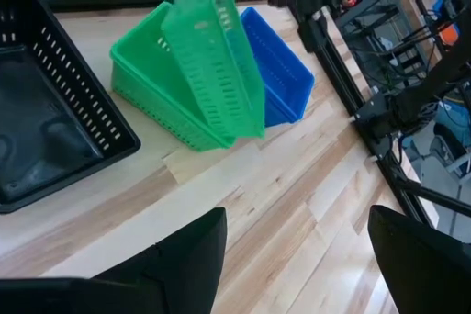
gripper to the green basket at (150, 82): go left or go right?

Left

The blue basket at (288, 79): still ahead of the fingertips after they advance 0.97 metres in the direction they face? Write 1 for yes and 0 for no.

0

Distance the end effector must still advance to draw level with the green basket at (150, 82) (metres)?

0.211 metres

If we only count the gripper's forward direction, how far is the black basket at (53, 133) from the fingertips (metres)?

0.170 metres

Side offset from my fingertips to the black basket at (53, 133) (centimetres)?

21.2 centimetres left

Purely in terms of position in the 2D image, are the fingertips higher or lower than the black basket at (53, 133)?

Lower

